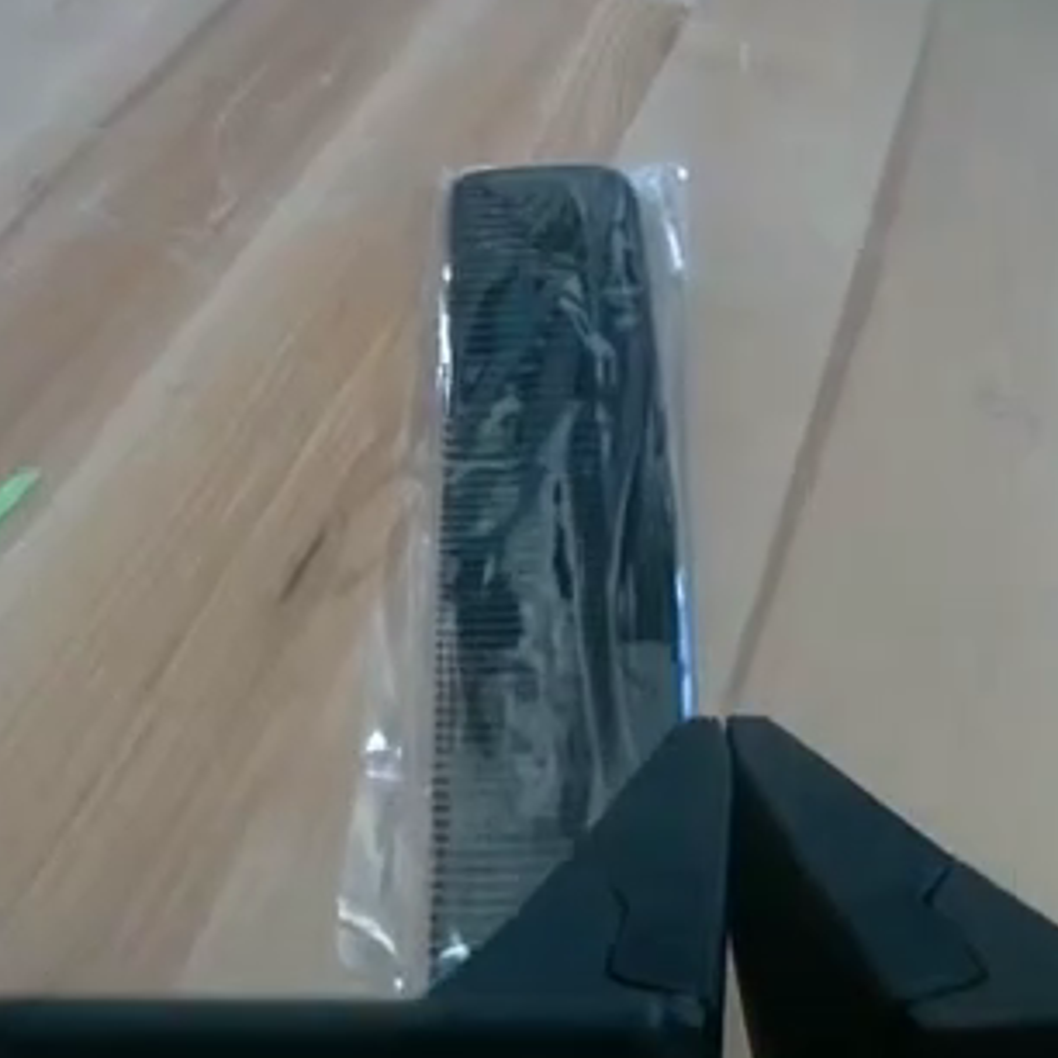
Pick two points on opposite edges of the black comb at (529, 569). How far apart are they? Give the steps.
Real size ≈ 2.8 cm
Opposite edges: (440, 568), (675, 573)
Size in the image = sqrt((675 - 440)^2 + (573 - 568)^2) = 235 px
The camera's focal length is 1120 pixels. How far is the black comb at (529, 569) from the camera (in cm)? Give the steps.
Distance from the camera = focal length * real size / size in the image = 1120 * 2.8 / 235 = 13.3 cm
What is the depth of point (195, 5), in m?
0.200
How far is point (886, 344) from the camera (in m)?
0.169
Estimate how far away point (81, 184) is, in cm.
17.2
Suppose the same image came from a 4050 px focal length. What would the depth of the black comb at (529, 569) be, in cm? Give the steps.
Distance from the camera = focal length * real size / size in the image = 4050 * 2.8 / 235 = 48.3 cm
